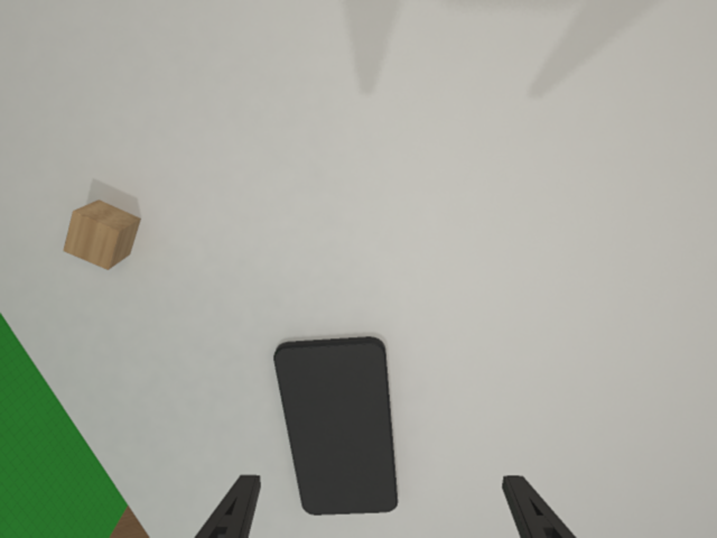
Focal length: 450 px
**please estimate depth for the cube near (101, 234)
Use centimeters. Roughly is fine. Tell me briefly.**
Maybe 26 centimetres.

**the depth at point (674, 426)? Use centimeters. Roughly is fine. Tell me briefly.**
Roughly 33 centimetres.

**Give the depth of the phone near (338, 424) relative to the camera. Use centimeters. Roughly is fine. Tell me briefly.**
About 33 centimetres from the camera.

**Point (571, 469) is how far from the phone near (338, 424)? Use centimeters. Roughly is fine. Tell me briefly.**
roughly 18 centimetres

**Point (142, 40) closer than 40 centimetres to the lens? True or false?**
True.

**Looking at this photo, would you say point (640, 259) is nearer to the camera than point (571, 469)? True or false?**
True.

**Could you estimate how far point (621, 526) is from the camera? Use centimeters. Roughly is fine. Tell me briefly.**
I'd say 37 centimetres.

